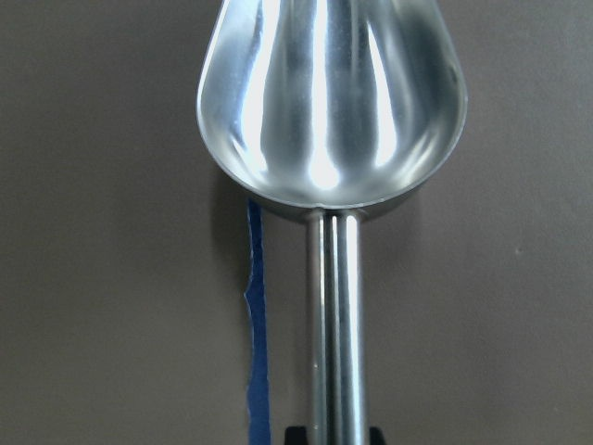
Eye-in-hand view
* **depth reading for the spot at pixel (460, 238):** 20.0 cm
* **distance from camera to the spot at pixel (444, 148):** 16.2 cm
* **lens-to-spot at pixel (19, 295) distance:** 20.6 cm
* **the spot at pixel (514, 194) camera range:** 20.2 cm
